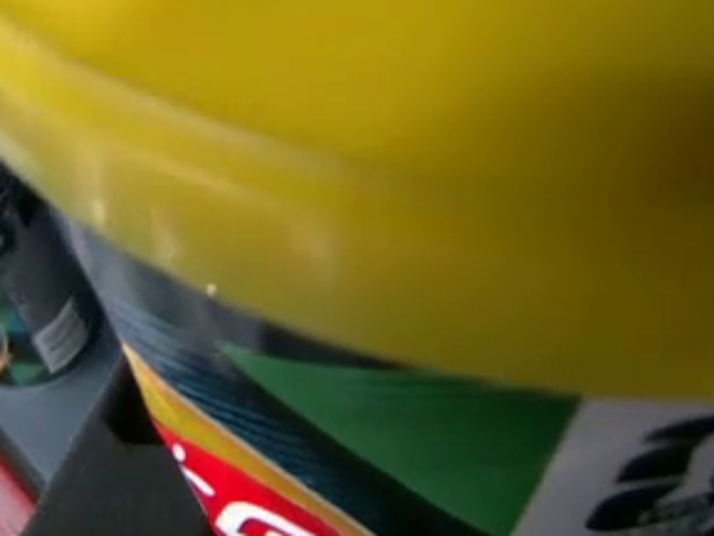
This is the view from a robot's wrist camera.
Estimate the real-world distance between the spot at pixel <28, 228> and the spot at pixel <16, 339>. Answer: Approx. 6.1 cm
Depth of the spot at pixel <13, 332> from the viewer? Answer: Approx. 33.8 cm
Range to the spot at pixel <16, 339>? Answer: Approx. 34.3 cm
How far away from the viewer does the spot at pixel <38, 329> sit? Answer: Approx. 34.5 cm
